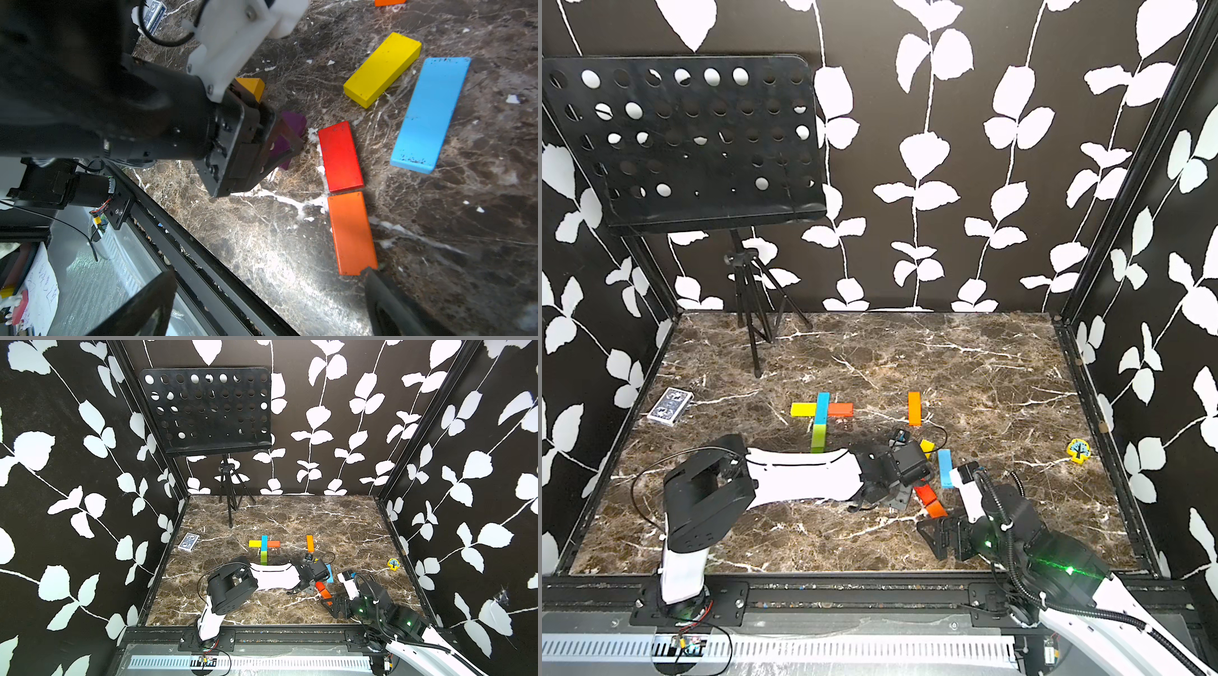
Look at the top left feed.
How far is the fingertip position from the orange block at (352,232)?
Options: 428 mm | 199 mm | 92 mm
Answer: 92 mm
